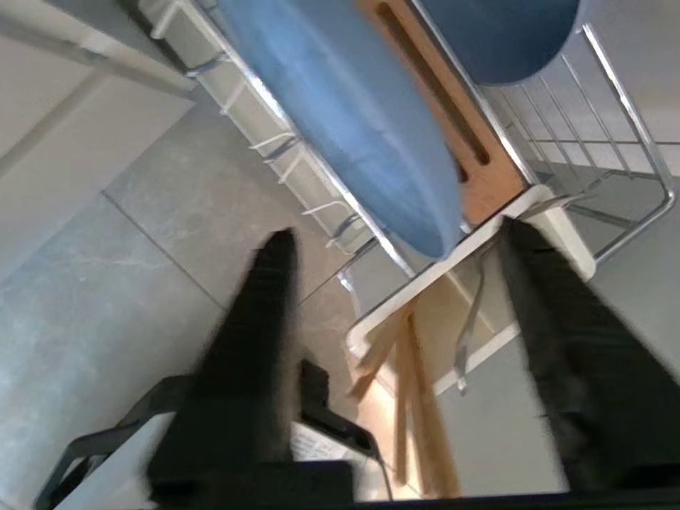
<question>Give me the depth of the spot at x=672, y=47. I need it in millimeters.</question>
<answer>337 millimeters</answer>
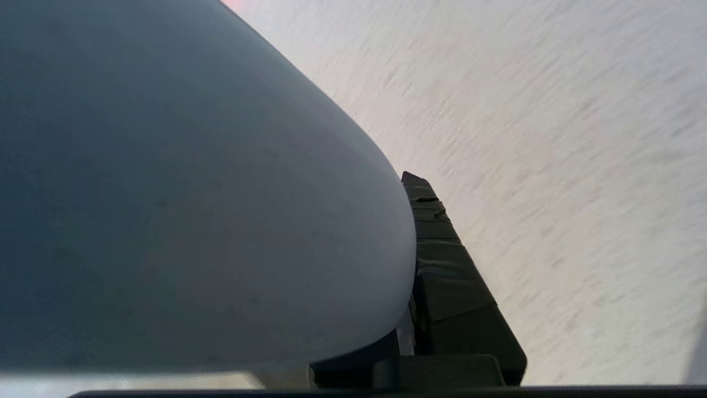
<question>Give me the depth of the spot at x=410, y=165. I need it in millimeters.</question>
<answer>238 millimeters</answer>
